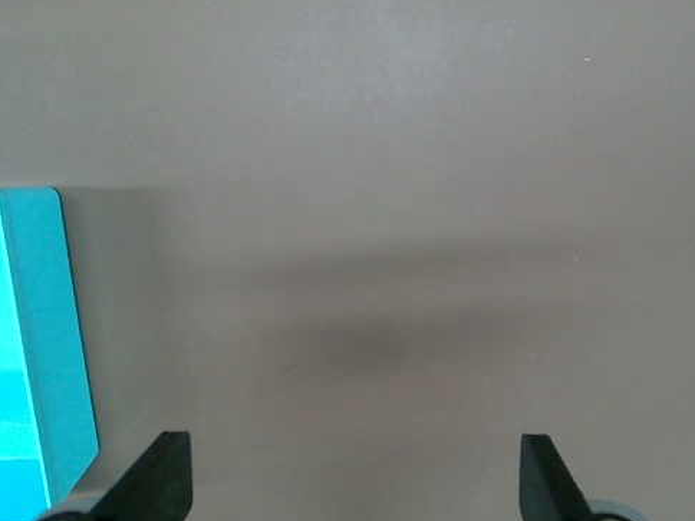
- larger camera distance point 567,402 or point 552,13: Point 567,402
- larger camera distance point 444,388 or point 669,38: Point 444,388
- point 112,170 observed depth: 22.6 inches
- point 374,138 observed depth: 21.4 inches
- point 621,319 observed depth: 22.3 inches
